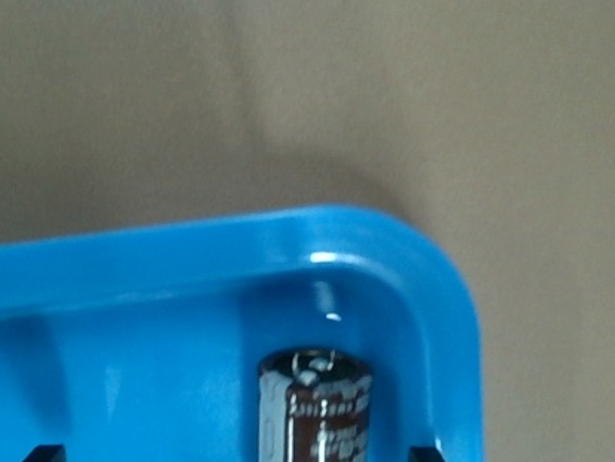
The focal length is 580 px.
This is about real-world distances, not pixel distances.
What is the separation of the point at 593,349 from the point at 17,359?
168mm

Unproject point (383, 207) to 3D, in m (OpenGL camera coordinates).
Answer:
(0.021, 0.006, -0.161)

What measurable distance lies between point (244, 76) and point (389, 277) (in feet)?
0.21

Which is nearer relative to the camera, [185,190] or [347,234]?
[347,234]

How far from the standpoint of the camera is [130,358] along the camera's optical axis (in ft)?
0.51

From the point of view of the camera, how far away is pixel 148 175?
0.15 metres

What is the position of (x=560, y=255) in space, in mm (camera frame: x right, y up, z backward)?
(72, -7, -169)

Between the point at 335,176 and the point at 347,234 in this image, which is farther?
the point at 335,176

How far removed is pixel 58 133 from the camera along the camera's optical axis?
0.15m

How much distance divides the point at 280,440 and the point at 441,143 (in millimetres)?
88

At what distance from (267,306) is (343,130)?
5.2cm

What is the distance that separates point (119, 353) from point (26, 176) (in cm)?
5.4

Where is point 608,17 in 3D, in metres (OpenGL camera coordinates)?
(0.079, 0.056, -0.159)

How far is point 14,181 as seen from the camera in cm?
14.7

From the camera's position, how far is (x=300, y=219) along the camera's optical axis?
0.412ft

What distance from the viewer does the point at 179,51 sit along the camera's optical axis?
5.79 inches

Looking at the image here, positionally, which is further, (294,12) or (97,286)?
(294,12)

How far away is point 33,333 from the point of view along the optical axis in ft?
0.50

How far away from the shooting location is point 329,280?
155 mm

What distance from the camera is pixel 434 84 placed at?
15.6cm

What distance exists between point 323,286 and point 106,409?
2.80 inches
